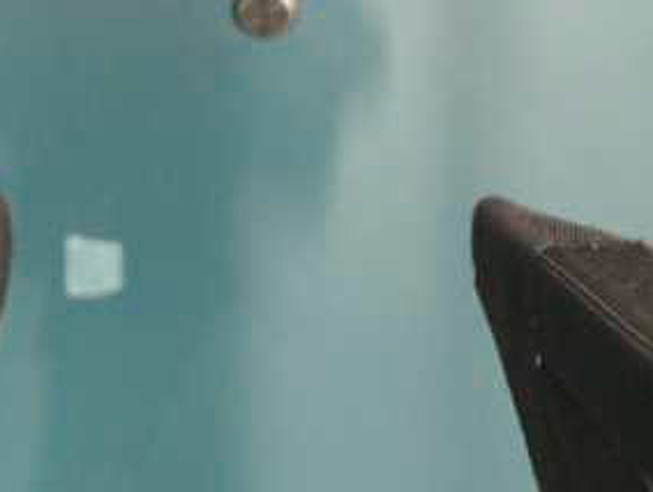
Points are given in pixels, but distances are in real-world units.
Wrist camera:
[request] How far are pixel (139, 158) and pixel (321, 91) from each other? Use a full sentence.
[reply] The real-world distance between pixel (139, 158) and pixel (321, 91) is approximately 1.8 in.
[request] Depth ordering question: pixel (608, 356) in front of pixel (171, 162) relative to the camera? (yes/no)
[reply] yes
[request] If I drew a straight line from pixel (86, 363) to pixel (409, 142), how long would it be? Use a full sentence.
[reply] The estimated distance from pixel (409, 142) to pixel (86, 363) is 3.5 in.
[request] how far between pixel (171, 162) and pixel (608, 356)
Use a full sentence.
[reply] The distance of pixel (171, 162) from pixel (608, 356) is about 8.8 in.
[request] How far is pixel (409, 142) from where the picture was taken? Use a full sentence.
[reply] From the lens, pixel (409, 142) is about 13.1 in away.
